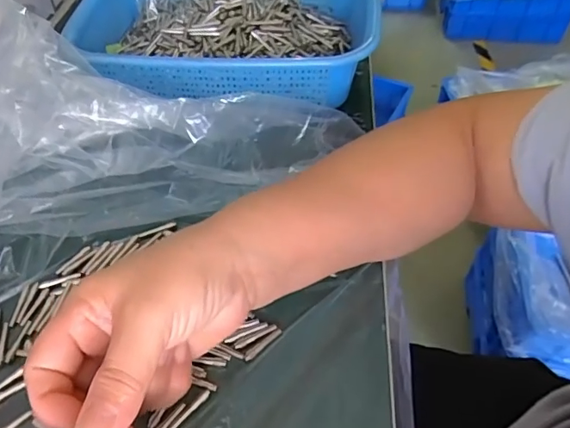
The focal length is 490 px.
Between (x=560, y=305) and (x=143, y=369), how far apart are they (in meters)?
0.796

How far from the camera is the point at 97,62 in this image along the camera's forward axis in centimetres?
38.4

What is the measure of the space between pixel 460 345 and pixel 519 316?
0.996 feet

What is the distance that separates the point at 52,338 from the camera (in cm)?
23.0

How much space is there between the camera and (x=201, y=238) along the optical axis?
0.801 ft

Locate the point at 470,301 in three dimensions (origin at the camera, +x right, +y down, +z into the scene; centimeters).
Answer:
(38.4, 18.0, 112.7)

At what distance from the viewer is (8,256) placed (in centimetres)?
33.1

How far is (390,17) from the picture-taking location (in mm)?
1925

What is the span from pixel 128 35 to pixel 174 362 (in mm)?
384

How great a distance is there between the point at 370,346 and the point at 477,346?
793mm

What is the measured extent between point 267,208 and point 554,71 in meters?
1.337

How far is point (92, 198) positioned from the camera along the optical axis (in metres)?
0.344

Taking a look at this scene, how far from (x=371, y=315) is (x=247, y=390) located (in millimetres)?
91

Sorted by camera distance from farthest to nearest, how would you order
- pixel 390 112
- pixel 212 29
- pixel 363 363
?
1. pixel 390 112
2. pixel 212 29
3. pixel 363 363

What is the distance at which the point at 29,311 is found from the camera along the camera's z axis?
1.048 feet

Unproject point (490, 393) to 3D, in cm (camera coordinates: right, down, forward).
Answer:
(19.2, 17.0, 52.2)

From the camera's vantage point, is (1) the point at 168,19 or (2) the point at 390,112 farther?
(2) the point at 390,112

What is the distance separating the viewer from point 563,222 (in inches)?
12.37

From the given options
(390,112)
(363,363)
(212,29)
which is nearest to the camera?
(363,363)

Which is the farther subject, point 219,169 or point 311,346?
point 219,169

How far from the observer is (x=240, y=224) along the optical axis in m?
0.263

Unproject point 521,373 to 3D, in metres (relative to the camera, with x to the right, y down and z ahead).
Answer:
(0.229, 0.155, 0.541)

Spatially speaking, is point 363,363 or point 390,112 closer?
point 363,363
